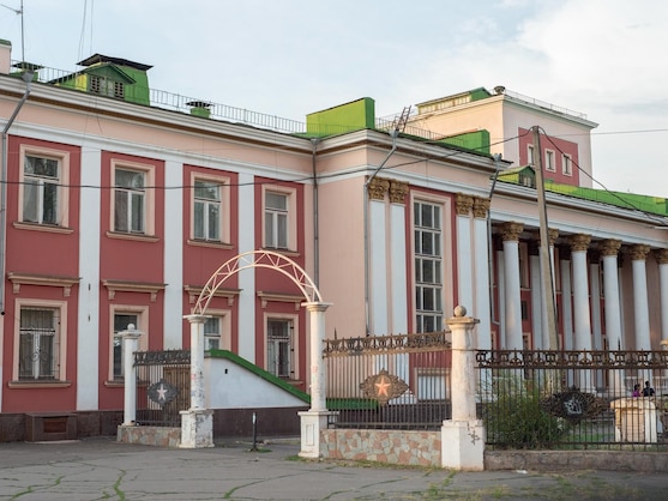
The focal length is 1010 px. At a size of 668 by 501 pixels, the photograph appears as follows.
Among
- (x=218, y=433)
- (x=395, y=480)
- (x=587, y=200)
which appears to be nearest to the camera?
(x=395, y=480)

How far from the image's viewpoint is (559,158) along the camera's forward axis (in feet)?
160

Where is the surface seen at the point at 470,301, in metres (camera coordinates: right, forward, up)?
(4.00, 29.76, -1.49)

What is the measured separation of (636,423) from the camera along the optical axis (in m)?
16.2

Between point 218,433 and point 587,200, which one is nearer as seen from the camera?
point 218,433

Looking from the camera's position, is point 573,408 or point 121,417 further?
point 121,417

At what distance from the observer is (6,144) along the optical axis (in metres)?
22.2

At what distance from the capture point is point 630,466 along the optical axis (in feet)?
48.2

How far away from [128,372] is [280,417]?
3981 millimetres

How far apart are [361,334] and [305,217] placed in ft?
12.7

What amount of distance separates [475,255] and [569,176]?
20651mm

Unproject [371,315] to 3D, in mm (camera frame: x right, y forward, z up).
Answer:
(974, 26594, -1713)

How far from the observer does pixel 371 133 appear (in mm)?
27188

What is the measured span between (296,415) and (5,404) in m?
6.64

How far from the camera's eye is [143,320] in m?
24.5

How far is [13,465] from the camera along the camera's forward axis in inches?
633

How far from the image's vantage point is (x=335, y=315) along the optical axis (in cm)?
2750

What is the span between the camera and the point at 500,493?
1211 centimetres

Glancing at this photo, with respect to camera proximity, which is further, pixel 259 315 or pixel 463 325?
pixel 259 315

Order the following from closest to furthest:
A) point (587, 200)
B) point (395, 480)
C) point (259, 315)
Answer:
point (395, 480)
point (259, 315)
point (587, 200)

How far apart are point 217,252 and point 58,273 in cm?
468

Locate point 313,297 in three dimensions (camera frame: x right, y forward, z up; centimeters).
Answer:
(-54, 2675, -125)

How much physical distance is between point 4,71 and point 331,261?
32.3 ft
